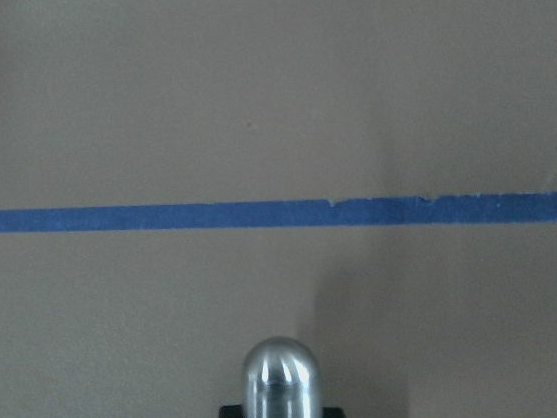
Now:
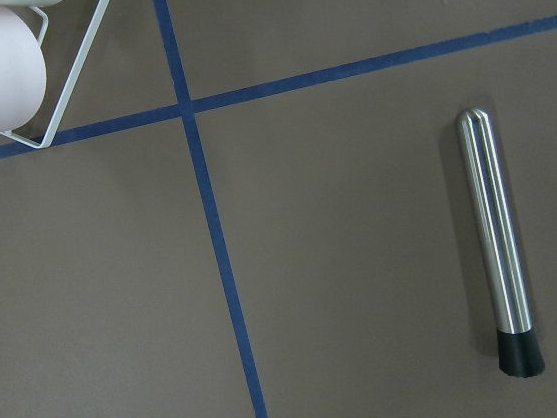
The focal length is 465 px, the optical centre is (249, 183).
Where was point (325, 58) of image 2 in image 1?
[42, 190]
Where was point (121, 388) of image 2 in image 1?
out of view
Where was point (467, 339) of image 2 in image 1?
out of view
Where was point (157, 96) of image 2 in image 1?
out of view
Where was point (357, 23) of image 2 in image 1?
[100, 140]
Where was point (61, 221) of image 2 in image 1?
out of view
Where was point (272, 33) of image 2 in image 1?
out of view
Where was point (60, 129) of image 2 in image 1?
out of view
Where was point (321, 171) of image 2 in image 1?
[13, 380]
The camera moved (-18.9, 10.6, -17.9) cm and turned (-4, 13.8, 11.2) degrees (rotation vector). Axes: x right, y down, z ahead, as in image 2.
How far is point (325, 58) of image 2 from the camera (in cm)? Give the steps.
In image 1: (42, 190)
Lens distortion: small
Without the rotation = (42, 190) rotated by (4, -13.8, -11.2) degrees = (-107, 214)
Parallax in x = -107 - 325 = -432 px
Pixels from centre = -107 - 249 = -356 px
Depth = (focal length * move right - pixels from centre * move ahead) / parallax = (465 * (-18.9) - (-356) * (-17.9)) / (-432) = (-8788.5 - 6372.4) / (-432) = -15160.9 / (-432) = 35.1 cm
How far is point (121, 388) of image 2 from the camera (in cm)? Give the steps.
In image 1: out of view, so can't triangulate
Depth ≈ 38.1 cm
